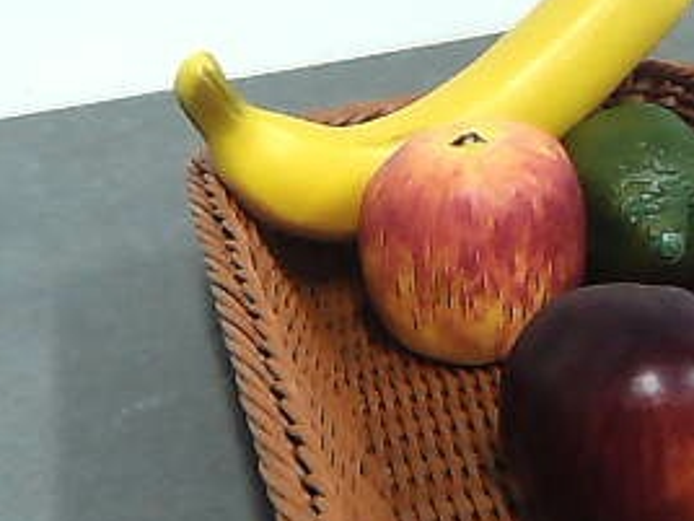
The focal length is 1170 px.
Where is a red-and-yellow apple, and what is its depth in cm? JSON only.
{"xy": [470, 213], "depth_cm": 34.3}
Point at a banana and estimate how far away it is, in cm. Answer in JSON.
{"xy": [299, 172], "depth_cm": 39.3}
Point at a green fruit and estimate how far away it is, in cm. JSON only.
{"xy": [656, 185], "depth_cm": 36.8}
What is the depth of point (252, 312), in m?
0.32
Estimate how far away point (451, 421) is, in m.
0.35
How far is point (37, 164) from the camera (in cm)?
63.2
